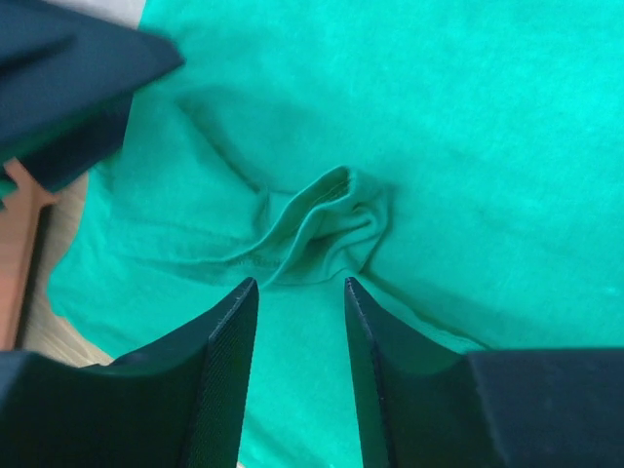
Looking at this photo, would you say the spot at (73,168) is nearer to the camera than the spot at (588,121)? Answer in JSON. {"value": false}
How far from the spot at (103,41) is the spot at (392,298)? Answer in cm. Answer in JSON. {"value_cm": 15.8}
Verify: the spot at (103,41) has smaller depth from the camera than the spot at (364,176). Answer in JSON. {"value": true}
How far is the spot at (312,295) from me, looking through this camera? Answer in cm. Answer in JSON. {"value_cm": 21.0}
Distance from the spot at (33,170) to the spot at (73,168)? Answer in cm. Answer in JSON. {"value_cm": 1.7}
what is distance of the spot at (33,170) to the camera
Answer in cm. Answer in JSON. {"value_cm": 18.8}
